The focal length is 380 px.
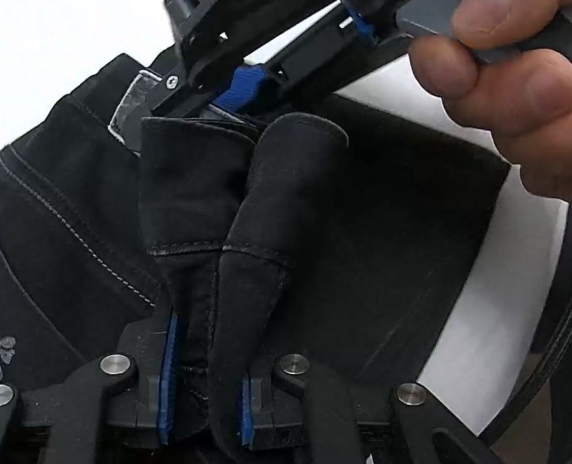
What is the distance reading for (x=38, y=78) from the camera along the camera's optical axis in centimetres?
31.3

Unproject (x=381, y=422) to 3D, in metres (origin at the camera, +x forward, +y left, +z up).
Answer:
(0.072, -0.021, -0.039)

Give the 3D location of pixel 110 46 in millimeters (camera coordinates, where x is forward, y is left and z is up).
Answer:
(330, 171, 187)

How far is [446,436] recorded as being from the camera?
6.4 cm

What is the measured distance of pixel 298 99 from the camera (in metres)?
0.182

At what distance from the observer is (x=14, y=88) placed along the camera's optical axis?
308 millimetres

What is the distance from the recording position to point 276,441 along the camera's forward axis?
0.070 metres

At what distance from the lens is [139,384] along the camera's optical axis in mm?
75

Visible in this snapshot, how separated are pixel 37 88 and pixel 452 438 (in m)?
0.405

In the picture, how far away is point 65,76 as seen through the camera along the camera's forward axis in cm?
30.9

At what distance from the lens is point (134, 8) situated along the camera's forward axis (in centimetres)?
37.1

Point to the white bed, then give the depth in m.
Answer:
[28, 9], 0.408 m
